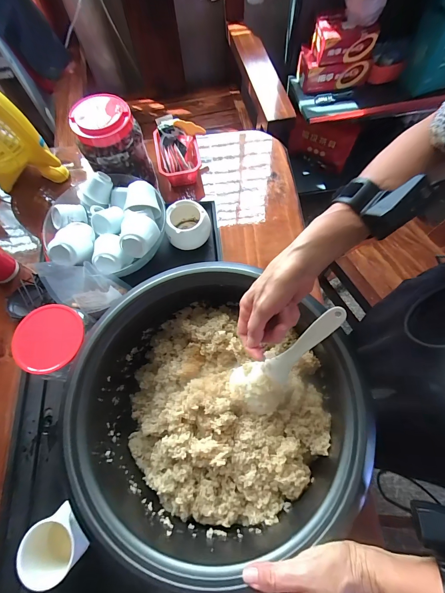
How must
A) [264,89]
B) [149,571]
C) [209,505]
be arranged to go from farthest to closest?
[264,89] > [209,505] > [149,571]

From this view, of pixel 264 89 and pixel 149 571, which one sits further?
pixel 264 89

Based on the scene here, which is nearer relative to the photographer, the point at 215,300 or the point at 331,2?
the point at 215,300

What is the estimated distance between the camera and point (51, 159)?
0.590 metres

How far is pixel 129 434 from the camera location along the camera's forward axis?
446mm

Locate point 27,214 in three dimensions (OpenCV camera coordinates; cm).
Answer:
(-52.2, -22.0, 74.6)

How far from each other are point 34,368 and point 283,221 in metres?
0.533

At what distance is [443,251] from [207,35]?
1.055 m

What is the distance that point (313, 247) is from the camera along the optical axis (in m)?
0.302

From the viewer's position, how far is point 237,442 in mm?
378

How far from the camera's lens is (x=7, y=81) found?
780 mm

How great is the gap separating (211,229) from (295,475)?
468 millimetres

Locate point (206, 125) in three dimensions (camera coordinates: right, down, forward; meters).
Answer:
(-0.057, -0.599, 0.978)

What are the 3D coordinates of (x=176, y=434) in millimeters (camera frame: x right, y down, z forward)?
(-64, 190, 384)

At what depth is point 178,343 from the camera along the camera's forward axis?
45.1cm

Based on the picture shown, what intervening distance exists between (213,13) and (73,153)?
0.669 m

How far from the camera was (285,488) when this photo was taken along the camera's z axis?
14.22 inches

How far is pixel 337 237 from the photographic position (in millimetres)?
307

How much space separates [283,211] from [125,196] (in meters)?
0.337

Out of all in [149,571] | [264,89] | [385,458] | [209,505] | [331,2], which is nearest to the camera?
[149,571]

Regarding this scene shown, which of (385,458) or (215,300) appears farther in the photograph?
(385,458)

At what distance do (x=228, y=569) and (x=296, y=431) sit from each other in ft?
0.543

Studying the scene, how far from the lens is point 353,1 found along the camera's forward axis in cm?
76.8
